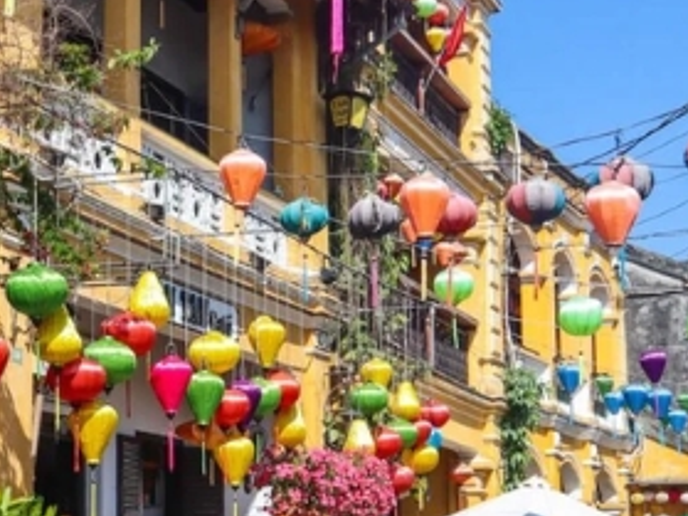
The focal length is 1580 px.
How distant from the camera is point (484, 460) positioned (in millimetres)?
23656

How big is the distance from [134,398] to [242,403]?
2830mm

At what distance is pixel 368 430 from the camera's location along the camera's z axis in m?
16.8

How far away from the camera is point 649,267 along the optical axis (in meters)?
41.1

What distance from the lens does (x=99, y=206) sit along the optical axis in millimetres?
13630

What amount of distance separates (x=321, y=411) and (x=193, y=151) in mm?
3603

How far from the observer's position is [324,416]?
18.1m

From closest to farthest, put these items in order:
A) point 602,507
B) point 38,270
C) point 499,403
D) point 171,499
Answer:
1. point 38,270
2. point 171,499
3. point 499,403
4. point 602,507

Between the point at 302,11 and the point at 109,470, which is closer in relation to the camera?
the point at 109,470

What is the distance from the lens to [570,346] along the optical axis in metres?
30.0

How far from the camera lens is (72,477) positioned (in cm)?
1611

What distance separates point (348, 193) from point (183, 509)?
439cm

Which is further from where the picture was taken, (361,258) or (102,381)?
(361,258)

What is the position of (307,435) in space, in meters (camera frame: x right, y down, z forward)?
(-0.40, 1.94, 17.17)

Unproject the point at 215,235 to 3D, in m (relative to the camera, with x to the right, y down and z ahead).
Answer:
(-1.30, -0.22, 16.04)

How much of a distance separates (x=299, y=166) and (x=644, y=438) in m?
17.1

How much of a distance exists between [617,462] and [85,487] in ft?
58.0

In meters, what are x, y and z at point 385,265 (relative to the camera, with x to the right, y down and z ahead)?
(0.53, 0.10, 19.93)

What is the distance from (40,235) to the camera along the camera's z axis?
11651mm

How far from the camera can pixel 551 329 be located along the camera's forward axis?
28.6m

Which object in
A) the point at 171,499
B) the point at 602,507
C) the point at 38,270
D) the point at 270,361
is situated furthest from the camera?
the point at 602,507

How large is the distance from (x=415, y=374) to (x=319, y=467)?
4.67 meters

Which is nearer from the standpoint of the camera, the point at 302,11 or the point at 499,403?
the point at 302,11
